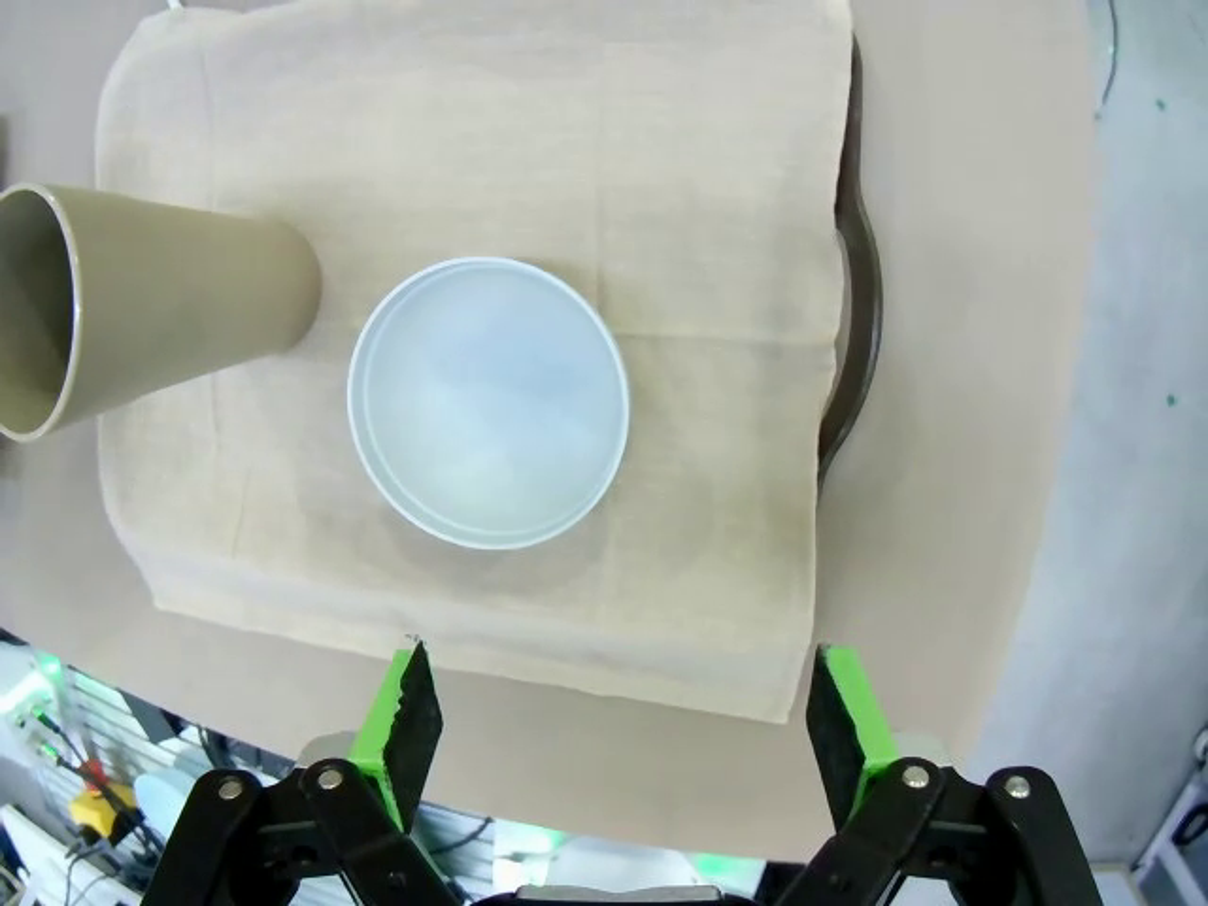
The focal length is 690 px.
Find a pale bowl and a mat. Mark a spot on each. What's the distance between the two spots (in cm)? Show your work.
Pale bowl: pixel (487, 401), depth: about 29.6 cm
Mat: pixel (569, 153), depth: about 27.4 cm
Offset in the image plane: about 11.2 cm
Depth offset = 29.6 - 27.4 = 2.2 cm
Distance = sqrt(offset in the image plane^2 + depth offset^2) = sqrt(11.2^2 + 2.2^2) = 11.4 cm
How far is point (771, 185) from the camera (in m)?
0.26
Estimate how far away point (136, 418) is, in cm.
33.2
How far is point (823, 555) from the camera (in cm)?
31.0
